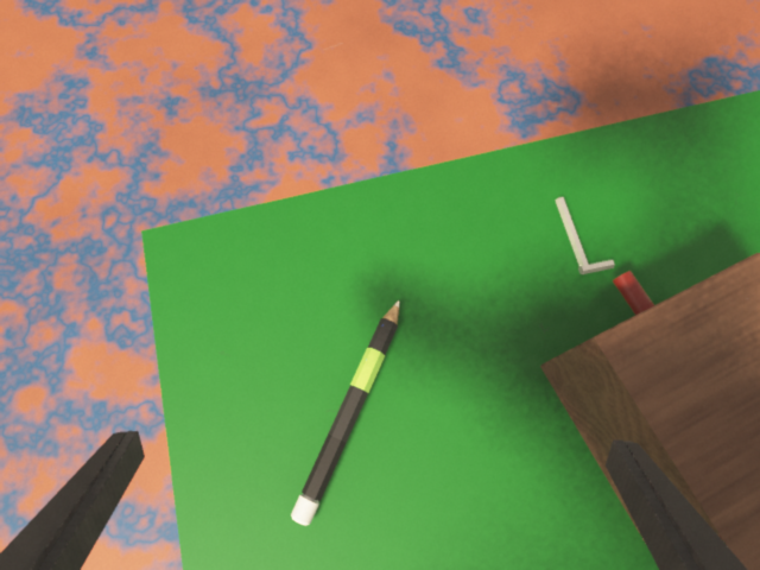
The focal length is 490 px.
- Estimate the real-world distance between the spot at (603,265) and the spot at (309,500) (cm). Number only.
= 14.8
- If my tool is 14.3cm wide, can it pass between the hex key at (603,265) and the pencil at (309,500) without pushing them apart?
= No
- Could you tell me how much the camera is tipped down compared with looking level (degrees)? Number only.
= 71
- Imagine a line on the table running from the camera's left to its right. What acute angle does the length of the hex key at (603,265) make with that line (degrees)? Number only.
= 78
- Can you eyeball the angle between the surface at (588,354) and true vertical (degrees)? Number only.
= 0
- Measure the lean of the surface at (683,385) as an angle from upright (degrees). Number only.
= 90
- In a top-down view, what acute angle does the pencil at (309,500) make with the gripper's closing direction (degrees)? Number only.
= 67
